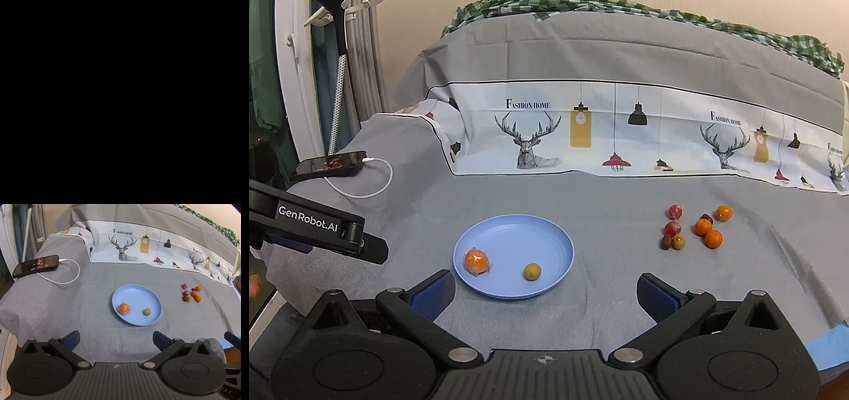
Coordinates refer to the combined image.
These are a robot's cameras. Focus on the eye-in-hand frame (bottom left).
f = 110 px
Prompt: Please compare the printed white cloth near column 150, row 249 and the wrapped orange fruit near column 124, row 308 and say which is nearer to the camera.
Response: wrapped orange fruit

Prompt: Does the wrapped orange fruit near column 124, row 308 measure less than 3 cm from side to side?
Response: nope

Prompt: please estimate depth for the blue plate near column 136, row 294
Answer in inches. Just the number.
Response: 18.6

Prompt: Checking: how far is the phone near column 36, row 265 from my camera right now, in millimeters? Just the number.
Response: 264

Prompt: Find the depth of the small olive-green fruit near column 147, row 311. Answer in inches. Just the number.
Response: 16.1

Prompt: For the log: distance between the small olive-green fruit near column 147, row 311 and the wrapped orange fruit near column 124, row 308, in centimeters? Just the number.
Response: 9.2

